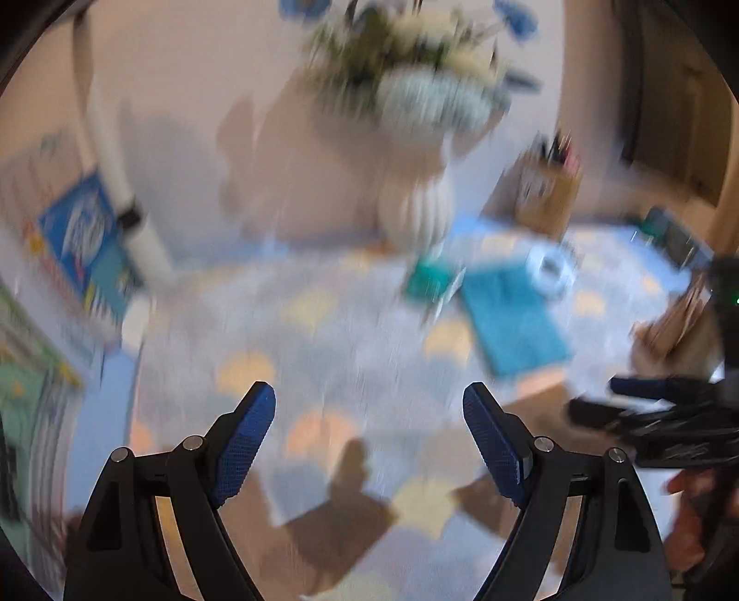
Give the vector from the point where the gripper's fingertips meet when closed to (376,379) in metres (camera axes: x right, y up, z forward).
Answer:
(0.009, -0.024, 0.100)

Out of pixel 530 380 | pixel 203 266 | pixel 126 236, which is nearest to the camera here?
pixel 530 380

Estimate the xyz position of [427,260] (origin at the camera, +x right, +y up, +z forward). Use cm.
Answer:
(6.4, 5.0, 28.8)

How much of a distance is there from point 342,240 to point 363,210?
0.171ft

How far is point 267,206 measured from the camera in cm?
34.8

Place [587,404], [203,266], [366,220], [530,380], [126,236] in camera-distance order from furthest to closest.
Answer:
[366,220] → [203,266] → [126,236] → [530,380] → [587,404]

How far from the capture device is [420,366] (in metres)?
0.236

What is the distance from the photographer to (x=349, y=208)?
0.377 metres

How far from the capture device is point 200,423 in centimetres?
20.1

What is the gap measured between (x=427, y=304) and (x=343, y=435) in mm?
152

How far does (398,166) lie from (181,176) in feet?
0.899

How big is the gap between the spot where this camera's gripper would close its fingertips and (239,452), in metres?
0.069

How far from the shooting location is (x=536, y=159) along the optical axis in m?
0.312

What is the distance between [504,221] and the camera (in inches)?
16.20

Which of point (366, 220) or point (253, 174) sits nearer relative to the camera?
point (253, 174)

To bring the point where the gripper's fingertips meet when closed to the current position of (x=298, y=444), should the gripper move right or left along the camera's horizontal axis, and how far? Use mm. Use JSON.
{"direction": "left", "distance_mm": 51}

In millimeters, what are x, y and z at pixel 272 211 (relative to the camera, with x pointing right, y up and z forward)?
(-127, 131, 354)

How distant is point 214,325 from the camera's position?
27.2cm

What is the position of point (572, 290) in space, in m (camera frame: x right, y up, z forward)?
(0.256, 0.022, 0.286)

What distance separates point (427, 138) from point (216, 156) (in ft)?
0.818

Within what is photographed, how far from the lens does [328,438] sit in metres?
0.196

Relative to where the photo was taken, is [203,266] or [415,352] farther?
[203,266]

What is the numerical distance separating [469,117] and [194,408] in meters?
0.360

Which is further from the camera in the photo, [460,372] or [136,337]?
[136,337]

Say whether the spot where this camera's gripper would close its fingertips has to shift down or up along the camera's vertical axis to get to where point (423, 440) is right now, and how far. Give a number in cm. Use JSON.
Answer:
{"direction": "down", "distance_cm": 6.3}

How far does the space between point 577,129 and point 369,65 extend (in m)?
0.384

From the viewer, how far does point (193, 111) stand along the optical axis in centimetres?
22.7
